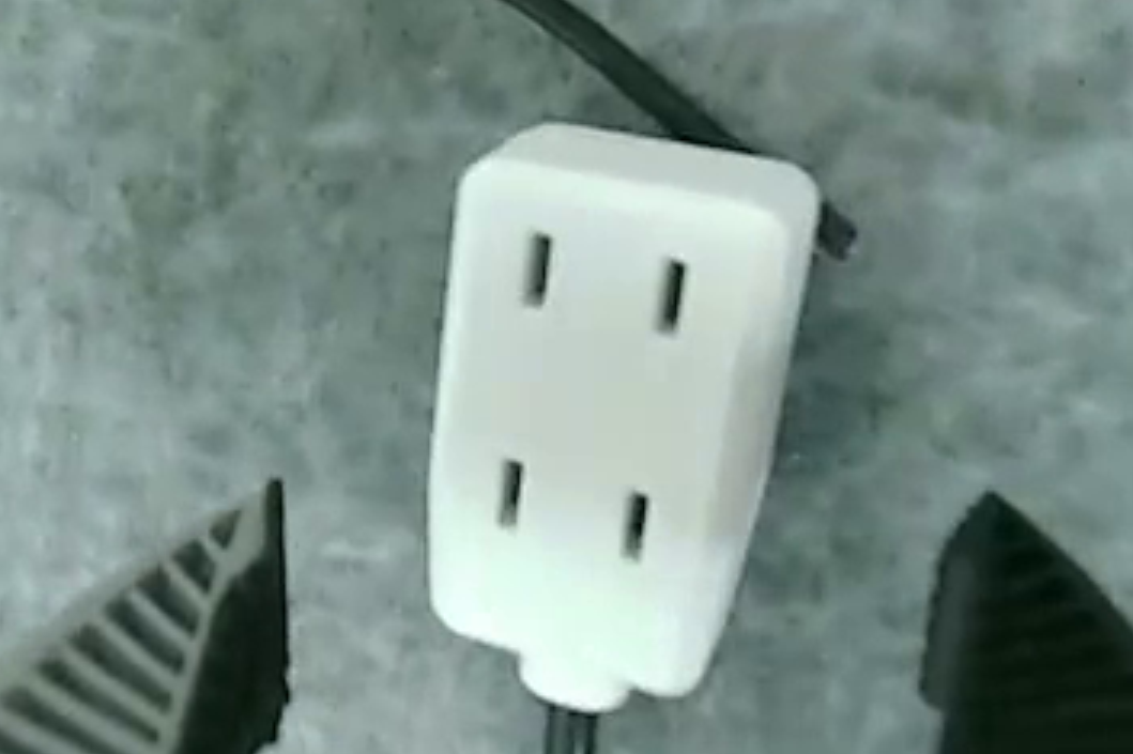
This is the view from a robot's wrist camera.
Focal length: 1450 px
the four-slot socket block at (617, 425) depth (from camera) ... 5.2 in
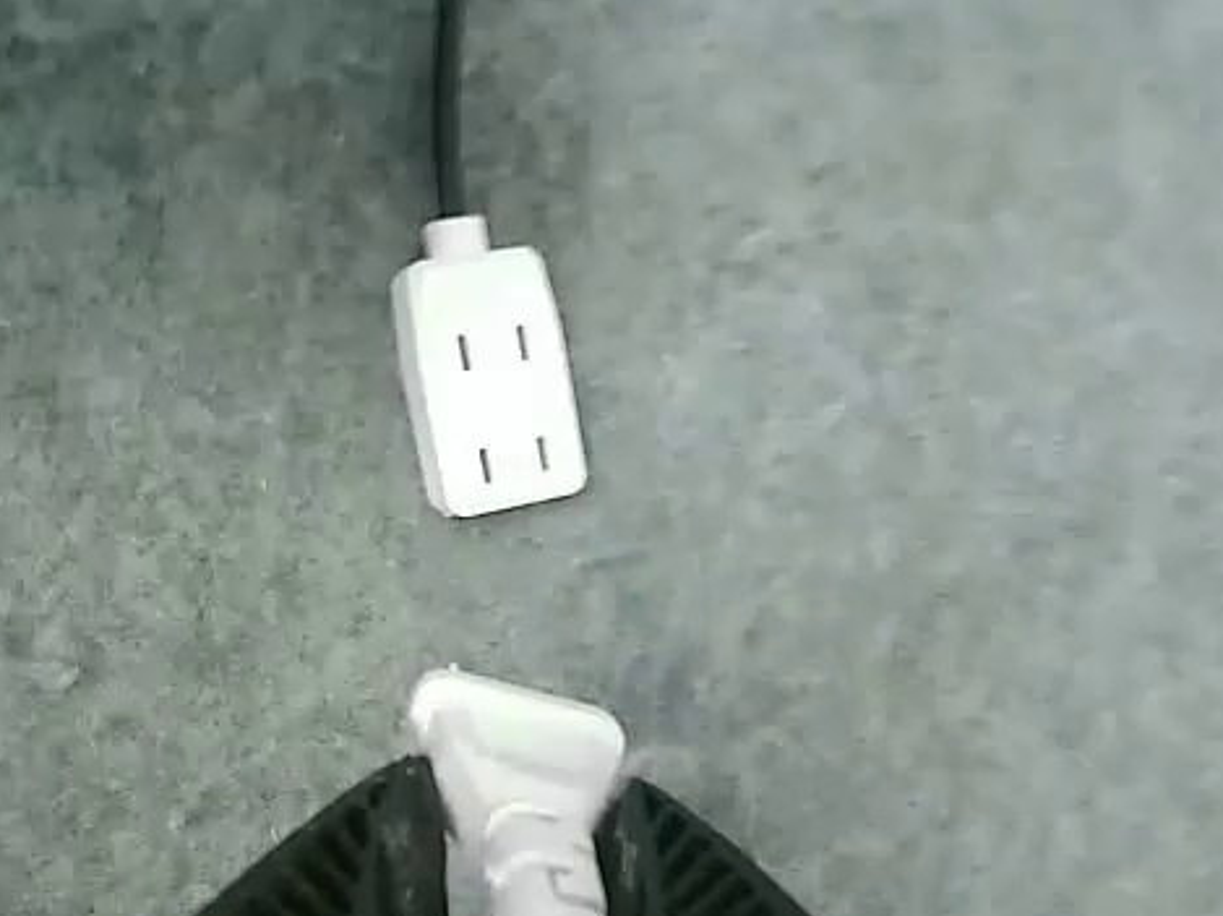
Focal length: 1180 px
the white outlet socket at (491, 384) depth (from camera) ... 9.9 in
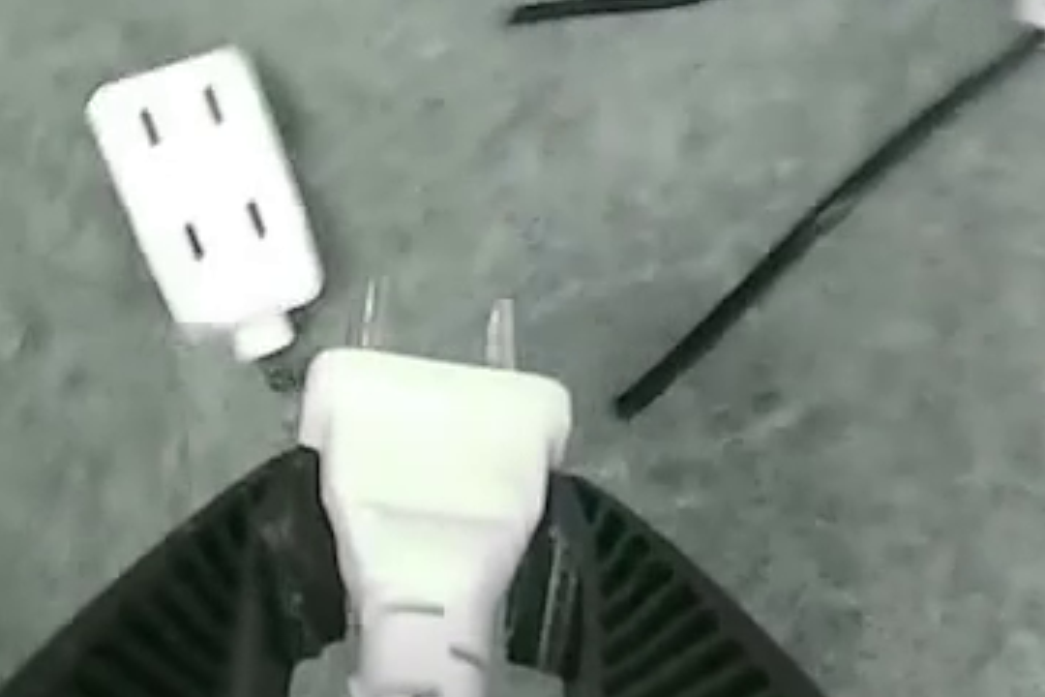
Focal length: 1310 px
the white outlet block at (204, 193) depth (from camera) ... 9.6 in
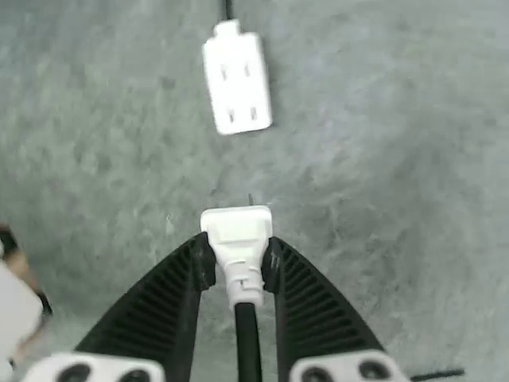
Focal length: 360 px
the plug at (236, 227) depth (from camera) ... 5.2 in
